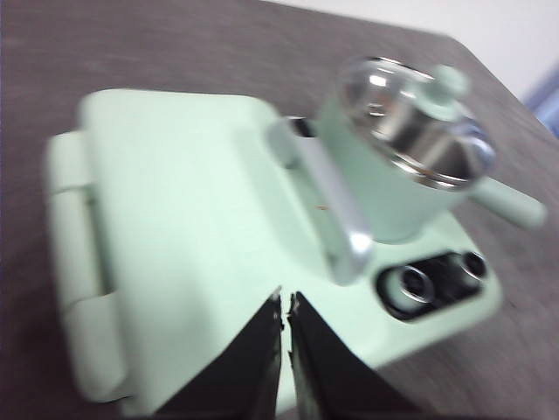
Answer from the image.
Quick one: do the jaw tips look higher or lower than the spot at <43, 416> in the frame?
higher
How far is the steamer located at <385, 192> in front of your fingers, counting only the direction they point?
around 20.0 cm
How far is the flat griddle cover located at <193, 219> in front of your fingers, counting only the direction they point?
around 14.0 cm
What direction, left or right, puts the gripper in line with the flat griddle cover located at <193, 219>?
left
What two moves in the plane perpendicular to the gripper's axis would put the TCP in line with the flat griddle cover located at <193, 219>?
left: 6.3 cm, down: 2.7 cm
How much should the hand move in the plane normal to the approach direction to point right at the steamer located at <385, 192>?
right: 7.9 cm, down: 2.8 cm
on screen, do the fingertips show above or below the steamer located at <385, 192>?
below
